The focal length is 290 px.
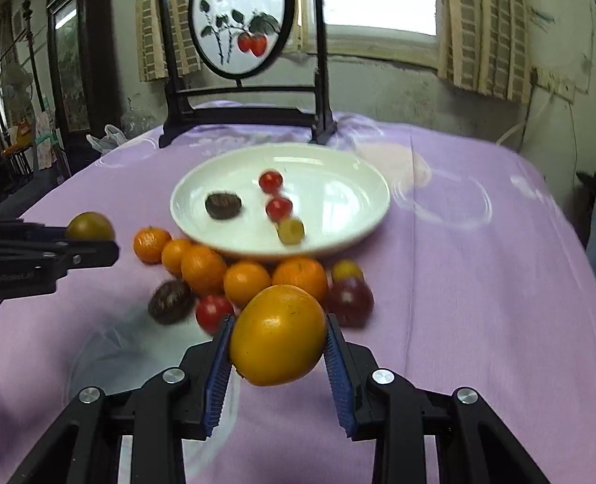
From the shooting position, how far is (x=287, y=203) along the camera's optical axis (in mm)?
307

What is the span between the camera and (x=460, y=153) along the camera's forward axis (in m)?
0.46

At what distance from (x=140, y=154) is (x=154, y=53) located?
29.54 inches

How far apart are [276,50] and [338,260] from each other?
0.37 metres

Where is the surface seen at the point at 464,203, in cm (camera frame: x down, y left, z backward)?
(-5.2, -22.4, -33.9)

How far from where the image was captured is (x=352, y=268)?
0.24 m

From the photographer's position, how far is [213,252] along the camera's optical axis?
23.8 cm

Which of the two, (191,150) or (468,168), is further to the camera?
(191,150)

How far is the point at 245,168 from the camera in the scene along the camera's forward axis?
0.41 meters

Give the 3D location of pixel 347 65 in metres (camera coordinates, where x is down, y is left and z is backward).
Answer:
(-0.675, -0.201, -0.950)

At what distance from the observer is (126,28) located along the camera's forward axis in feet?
3.42

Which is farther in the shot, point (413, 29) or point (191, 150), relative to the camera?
point (413, 29)

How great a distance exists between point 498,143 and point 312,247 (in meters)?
1.09

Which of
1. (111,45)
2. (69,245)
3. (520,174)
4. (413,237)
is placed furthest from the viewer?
(111,45)

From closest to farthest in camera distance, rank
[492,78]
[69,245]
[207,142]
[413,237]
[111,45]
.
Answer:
[69,245] → [413,237] → [207,142] → [492,78] → [111,45]

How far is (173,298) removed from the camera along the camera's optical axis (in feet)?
0.71

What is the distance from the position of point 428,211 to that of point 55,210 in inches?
23.09

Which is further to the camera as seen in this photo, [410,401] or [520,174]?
[520,174]

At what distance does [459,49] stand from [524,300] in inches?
30.21

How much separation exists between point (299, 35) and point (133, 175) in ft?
2.86

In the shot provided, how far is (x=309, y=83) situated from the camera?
1046mm

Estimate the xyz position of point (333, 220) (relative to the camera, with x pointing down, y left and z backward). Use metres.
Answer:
(-0.024, -0.039, -0.318)

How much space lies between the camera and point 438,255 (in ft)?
0.90
